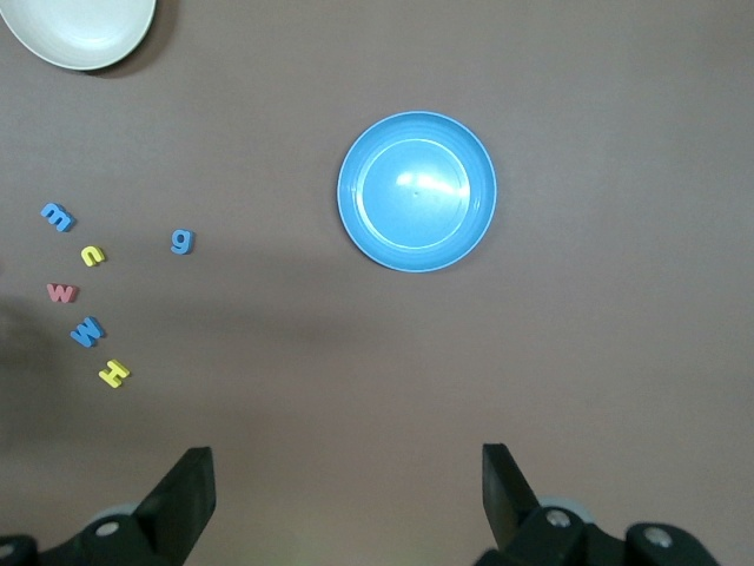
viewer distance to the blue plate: 22.9 inches
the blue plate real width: 7.7 inches
